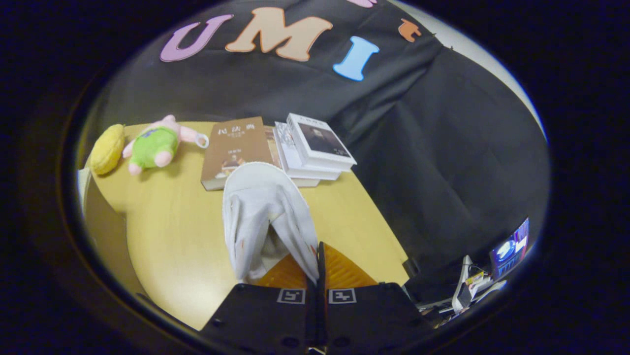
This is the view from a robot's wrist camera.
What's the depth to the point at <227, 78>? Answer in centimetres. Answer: roughly 43.7 centimetres
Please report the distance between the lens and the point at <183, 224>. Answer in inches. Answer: roughly 9.1 inches
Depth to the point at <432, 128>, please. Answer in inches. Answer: roughly 26.3 inches
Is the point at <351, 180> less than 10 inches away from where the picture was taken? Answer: no
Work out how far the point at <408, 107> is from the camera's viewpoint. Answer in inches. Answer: roughly 30.4 inches
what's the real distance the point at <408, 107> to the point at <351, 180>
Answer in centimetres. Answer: roughly 70.7 centimetres
